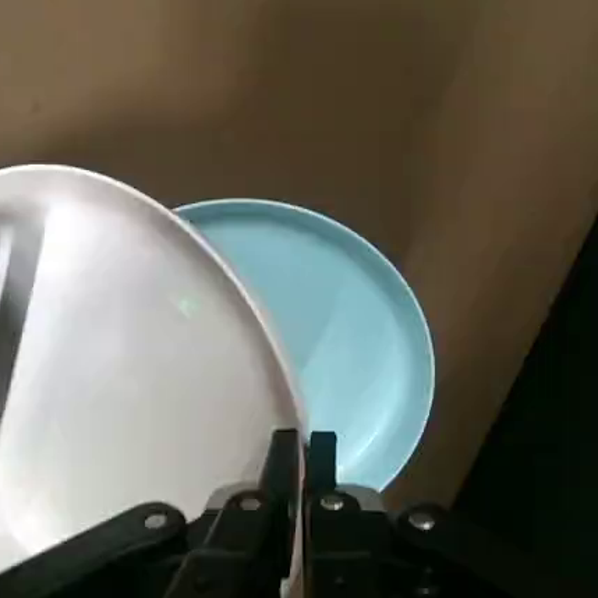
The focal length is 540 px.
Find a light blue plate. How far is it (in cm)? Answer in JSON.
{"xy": [342, 307], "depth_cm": 27.5}
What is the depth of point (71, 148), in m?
0.234
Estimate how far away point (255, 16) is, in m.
0.263
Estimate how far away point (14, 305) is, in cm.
18.4
